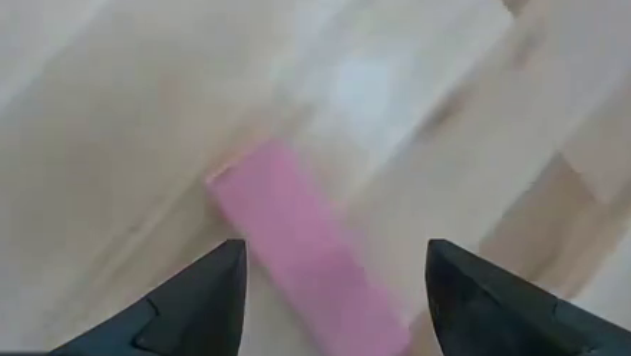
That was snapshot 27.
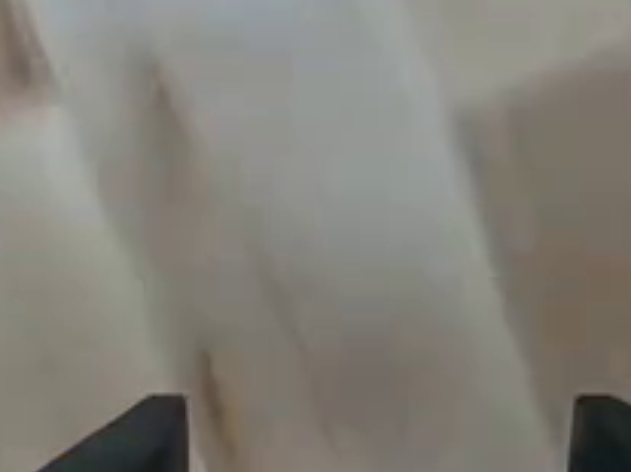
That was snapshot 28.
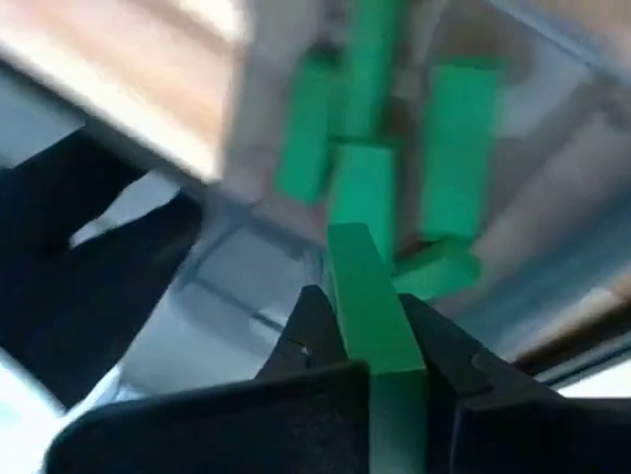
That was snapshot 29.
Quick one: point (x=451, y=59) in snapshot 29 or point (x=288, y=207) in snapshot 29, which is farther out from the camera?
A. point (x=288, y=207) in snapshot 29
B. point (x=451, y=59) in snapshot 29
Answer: A
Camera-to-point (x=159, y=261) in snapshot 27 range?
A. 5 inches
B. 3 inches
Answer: A
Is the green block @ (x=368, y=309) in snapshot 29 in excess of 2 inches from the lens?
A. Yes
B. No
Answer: A
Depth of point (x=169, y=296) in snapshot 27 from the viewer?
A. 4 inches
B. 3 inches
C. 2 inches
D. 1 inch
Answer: B
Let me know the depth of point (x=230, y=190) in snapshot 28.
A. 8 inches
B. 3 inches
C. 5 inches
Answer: C
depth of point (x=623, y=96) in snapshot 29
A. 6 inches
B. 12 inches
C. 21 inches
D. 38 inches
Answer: A
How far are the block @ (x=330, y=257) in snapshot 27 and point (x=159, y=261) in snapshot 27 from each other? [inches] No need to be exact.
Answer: 2 inches
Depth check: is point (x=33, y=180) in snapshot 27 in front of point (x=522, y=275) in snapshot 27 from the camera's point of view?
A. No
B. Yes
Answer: B
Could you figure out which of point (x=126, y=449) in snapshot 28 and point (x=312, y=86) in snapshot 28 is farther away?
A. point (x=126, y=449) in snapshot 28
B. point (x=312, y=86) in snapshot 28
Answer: B
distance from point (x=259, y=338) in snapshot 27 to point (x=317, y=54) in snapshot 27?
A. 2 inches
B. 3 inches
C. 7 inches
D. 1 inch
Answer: B
